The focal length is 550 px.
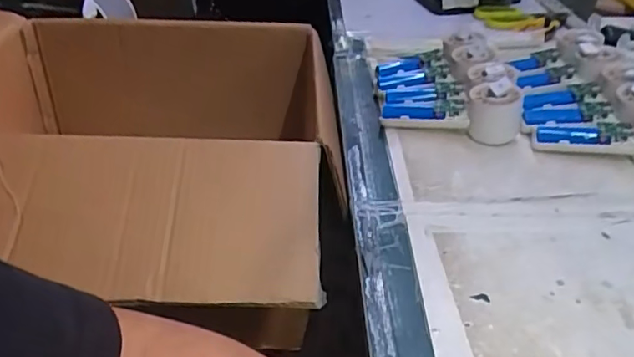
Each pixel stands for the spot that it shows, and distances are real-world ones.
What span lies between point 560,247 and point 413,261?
0.424 ft

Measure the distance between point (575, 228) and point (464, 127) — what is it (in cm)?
17.5

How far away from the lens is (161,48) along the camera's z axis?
2.516 feet

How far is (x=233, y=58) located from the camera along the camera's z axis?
763 mm

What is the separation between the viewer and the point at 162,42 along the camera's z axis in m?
0.76

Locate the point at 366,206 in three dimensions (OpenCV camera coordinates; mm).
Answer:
(48, 28, 537)

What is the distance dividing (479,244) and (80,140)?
1.200 ft

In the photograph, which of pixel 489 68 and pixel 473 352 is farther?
pixel 489 68

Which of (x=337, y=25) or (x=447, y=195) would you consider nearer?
(x=447, y=195)

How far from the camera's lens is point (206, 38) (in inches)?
29.47

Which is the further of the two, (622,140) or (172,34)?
(172,34)

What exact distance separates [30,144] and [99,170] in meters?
0.07

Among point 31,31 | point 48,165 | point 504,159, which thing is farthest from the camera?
point 31,31

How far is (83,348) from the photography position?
27.2 centimetres

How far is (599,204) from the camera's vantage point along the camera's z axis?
1.780 feet

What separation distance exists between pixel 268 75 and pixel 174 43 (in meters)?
0.14

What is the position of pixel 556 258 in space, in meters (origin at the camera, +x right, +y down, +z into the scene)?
(0.204, 0.069, 0.475)

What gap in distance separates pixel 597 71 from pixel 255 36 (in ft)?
1.41

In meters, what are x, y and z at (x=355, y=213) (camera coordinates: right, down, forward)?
(0.037, 0.034, 0.528)

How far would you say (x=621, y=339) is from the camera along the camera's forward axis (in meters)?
0.41

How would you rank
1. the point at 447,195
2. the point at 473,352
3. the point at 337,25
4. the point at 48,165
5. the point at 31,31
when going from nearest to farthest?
the point at 473,352 → the point at 48,165 → the point at 447,195 → the point at 31,31 → the point at 337,25

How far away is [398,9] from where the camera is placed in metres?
1.03

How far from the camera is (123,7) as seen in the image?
1175 millimetres
